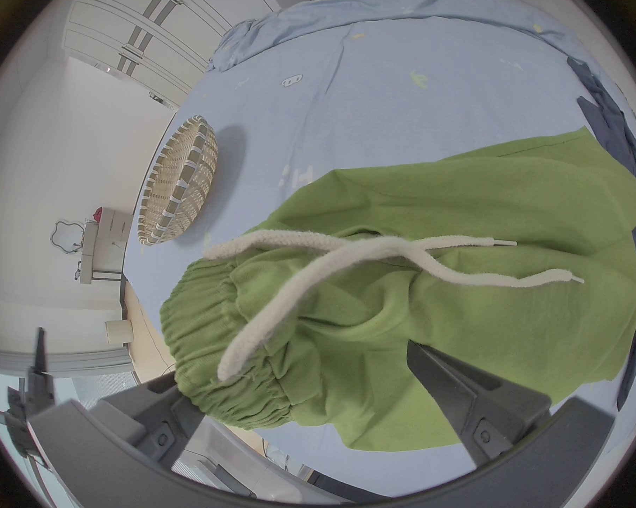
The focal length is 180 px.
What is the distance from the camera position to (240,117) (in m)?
0.319

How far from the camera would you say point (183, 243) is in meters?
0.325

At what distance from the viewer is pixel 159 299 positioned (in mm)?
355

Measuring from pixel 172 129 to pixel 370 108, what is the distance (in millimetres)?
918

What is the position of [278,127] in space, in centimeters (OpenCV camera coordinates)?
(-6.5, -20.7, 25.9)

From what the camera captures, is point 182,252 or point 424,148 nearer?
point 424,148

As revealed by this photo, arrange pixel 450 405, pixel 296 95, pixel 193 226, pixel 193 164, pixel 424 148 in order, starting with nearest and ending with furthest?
pixel 450 405, pixel 424 148, pixel 193 164, pixel 296 95, pixel 193 226

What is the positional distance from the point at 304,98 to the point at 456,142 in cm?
24.4

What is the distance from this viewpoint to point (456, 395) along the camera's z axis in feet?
0.149

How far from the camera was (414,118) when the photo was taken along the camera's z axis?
0.565ft

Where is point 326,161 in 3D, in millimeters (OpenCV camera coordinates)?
(11, -114, 210)

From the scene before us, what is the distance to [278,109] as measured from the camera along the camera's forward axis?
26.9cm

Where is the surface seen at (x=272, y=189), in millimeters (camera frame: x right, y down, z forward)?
(-63, -89, 239)

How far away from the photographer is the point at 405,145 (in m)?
0.173

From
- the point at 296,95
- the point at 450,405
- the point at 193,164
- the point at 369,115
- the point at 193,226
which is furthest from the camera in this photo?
the point at 193,226

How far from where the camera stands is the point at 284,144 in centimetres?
24.5

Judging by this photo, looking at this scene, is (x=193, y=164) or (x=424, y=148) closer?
(x=424, y=148)

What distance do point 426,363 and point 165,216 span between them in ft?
1.128

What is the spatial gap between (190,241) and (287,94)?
1.107ft

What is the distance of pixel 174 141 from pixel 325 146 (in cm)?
39.3

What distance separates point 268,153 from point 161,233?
0.725 feet

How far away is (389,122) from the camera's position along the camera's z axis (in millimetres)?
185

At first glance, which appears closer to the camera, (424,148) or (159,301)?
(424,148)
